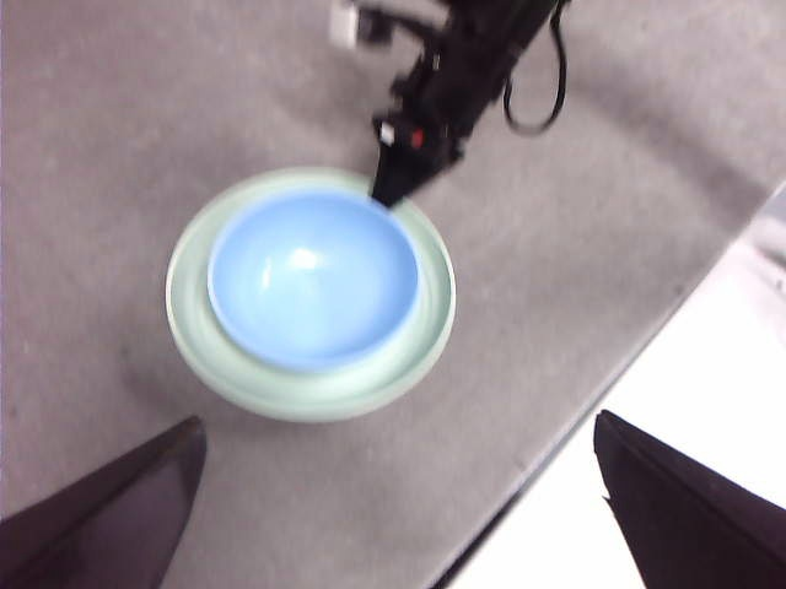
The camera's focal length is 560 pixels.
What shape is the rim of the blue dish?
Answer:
The rim of the blue dish is round.
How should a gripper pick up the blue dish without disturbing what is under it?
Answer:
Grip it gently by the rim and lift it straight up.
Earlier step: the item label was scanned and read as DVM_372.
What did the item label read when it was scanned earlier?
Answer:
The item label read DVM_372.
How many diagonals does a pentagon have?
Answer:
A pentagon has five diagonals.
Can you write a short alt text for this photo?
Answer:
A blue bowl sits inside a pale green dish on a grey surface, with a black robot arm reaching toward it.
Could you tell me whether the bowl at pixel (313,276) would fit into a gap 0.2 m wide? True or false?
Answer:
true
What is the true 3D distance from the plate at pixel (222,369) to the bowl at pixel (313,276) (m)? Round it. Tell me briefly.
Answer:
~0.10 m
